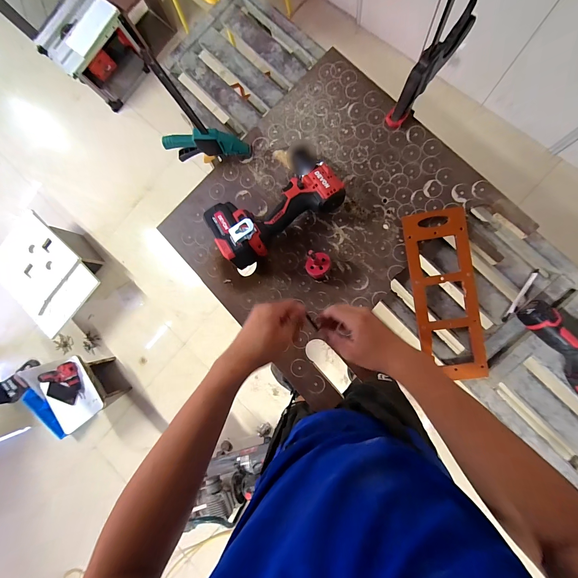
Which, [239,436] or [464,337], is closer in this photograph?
[464,337]

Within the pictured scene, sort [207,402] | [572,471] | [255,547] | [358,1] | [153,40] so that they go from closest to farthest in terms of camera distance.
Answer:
[255,547]
[207,402]
[572,471]
[358,1]
[153,40]

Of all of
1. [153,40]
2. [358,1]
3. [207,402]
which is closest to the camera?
[207,402]

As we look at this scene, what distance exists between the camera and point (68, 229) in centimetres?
169.5

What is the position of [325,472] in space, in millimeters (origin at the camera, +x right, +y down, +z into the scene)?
(40, 200, 303)

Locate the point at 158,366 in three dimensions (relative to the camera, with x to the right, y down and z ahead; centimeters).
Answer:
(-75.3, 44.6, 160.7)

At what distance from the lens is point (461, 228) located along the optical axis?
20.44 inches

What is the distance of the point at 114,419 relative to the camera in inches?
63.47

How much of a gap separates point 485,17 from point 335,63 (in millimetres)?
1060

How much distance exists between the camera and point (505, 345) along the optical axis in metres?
0.53

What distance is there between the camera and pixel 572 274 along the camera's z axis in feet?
1.69

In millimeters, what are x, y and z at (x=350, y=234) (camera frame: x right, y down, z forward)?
(123, -110, 560)

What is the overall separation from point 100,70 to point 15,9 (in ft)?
1.79

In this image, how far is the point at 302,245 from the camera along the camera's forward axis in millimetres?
576

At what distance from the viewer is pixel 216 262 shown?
59.7cm

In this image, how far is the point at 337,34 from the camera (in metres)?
1.52

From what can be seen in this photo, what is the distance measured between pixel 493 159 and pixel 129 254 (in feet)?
7.09

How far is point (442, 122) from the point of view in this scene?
1.41 metres

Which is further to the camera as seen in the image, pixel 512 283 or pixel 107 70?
pixel 107 70

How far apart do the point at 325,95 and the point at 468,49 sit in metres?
1.17

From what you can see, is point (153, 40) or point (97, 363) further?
point (153, 40)

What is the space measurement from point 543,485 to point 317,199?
0.49 metres

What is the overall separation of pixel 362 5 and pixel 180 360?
83.39 inches
